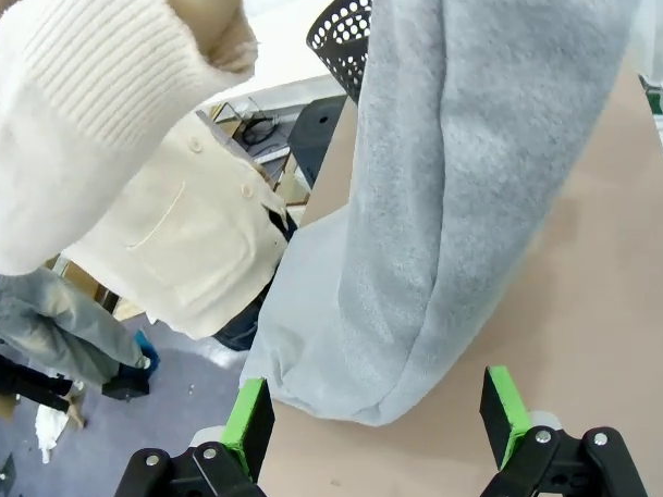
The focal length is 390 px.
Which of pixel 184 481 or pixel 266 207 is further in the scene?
pixel 266 207

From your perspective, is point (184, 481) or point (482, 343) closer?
point (184, 481)

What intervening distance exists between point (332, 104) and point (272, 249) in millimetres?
808

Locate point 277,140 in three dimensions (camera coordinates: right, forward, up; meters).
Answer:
(-0.292, 2.048, 0.579)

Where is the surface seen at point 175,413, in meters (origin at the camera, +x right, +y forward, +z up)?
(-0.740, 1.656, -0.783)

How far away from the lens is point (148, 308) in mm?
577

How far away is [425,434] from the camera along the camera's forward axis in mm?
402

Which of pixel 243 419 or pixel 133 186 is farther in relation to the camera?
pixel 133 186

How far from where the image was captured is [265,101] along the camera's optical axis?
2.113 meters

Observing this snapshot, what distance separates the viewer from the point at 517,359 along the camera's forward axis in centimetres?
39.9

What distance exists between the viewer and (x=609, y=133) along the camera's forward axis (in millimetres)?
478

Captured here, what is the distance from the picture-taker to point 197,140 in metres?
0.557

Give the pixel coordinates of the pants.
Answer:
[466,183]

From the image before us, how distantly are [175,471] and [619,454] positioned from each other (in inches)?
4.66

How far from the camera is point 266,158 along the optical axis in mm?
2032

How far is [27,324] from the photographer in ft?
4.542

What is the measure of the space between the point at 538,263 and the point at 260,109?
203.8cm

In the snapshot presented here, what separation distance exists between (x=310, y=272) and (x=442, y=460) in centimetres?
32.4
